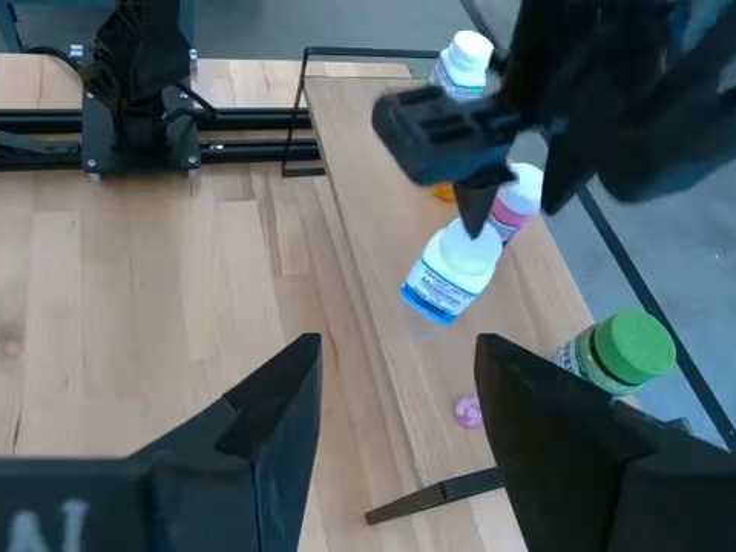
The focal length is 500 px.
Operator: Work out how far the white-capped bottle at (450, 275) is from the camera's viewpoint. Round it. Tell me briefly.
Robot: I'd estimate 34 cm.
Operator: Do you have the shelf in sight?
Robot: yep
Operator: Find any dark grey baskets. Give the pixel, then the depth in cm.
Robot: I can't spot any dark grey baskets.
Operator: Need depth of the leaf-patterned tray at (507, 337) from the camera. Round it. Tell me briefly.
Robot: I don't see a leaf-patterned tray.
Operator: At which pixel can you see a green bottle, and how far away, in cm?
Robot: (612, 361), 31 cm
